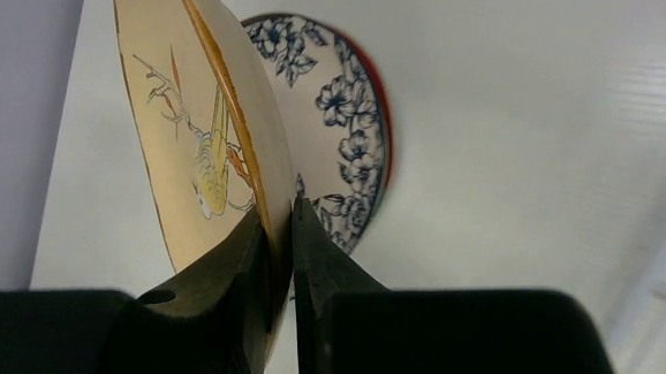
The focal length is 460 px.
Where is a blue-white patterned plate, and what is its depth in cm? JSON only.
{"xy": [326, 84], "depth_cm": 33.4}
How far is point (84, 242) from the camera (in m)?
0.557
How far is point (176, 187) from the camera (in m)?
0.251
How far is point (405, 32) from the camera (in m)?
0.339
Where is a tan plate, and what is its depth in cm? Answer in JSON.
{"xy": [203, 104], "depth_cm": 19.9}
